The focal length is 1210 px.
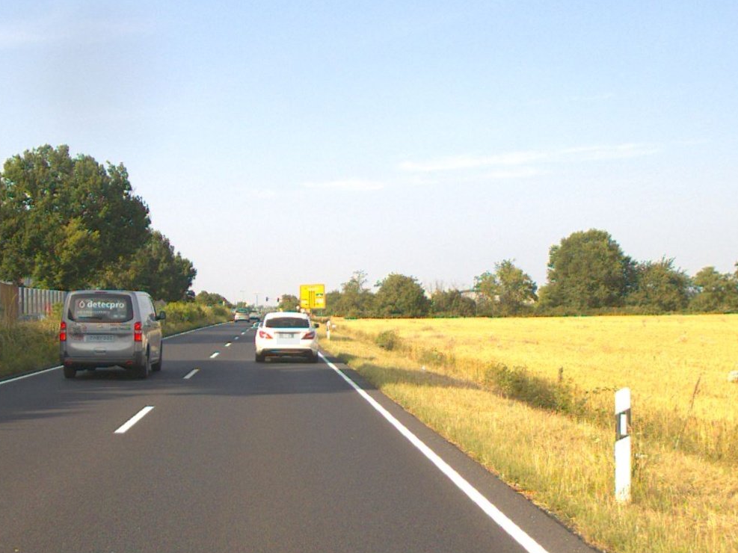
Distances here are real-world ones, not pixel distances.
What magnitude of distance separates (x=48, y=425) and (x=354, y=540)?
336 inches

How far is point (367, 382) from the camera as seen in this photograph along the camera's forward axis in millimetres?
25395

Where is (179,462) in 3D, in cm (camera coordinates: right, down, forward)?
(-188, 176, 1183)

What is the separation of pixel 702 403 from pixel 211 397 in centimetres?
908

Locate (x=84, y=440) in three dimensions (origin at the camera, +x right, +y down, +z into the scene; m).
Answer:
(-3.31, 1.82, 13.87)

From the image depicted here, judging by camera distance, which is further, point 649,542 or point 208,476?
point 208,476

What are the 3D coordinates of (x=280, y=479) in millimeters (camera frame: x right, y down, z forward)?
(-808, 1758, 10893)

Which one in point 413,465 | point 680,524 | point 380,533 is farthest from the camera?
point 413,465

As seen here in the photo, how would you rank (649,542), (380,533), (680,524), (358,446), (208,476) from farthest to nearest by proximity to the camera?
(358,446), (208,476), (680,524), (380,533), (649,542)

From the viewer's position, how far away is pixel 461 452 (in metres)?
13.1

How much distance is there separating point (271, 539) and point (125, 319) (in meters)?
17.1

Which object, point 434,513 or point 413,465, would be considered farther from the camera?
point 413,465

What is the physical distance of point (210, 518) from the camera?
343 inches

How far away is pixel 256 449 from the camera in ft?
42.9

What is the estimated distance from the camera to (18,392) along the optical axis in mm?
21475

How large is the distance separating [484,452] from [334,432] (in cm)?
256

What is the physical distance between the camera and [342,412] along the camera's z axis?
18.3 meters

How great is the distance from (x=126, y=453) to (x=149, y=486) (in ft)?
8.14

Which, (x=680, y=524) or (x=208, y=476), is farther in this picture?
(x=208, y=476)

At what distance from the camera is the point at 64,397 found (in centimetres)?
2009

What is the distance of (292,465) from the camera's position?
11.8 metres

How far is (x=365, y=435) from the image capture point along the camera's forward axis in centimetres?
1476

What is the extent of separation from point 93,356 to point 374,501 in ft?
52.2
